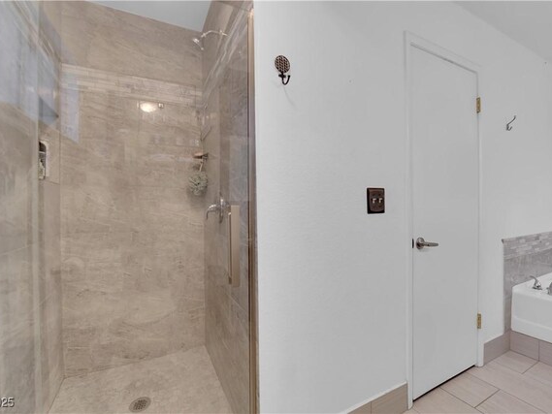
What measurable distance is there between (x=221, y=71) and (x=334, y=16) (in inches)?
25.6

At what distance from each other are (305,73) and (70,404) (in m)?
2.20

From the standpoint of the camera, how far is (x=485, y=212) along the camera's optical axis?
1856mm

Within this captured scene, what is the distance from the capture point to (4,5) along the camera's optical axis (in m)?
0.98

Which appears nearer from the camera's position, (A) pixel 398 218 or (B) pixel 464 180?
(A) pixel 398 218

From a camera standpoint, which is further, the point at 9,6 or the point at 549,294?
the point at 549,294

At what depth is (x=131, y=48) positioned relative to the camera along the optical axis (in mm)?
1586

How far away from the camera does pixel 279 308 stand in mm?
1078

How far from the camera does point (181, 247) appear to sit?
174cm

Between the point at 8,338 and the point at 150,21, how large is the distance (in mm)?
1925

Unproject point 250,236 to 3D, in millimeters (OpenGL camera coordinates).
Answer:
(-114, -128, -1070)

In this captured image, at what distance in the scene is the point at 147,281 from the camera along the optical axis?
167cm

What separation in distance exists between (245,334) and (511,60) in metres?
2.95

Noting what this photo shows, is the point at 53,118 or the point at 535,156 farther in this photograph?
the point at 535,156

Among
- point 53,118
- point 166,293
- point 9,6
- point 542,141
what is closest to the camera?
point 9,6

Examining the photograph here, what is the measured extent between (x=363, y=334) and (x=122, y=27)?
237 cm

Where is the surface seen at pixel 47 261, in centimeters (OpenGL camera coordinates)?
(-129, -31, -133)

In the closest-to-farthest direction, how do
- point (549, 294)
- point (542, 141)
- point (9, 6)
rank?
point (9, 6)
point (549, 294)
point (542, 141)

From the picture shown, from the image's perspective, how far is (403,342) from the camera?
1.44 meters

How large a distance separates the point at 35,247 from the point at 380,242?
5.99 ft

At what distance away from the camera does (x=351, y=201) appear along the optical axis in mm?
1267

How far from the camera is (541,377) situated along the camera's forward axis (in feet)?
5.70

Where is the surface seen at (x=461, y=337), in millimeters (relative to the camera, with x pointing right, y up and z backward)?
(1279, -907, -1722)
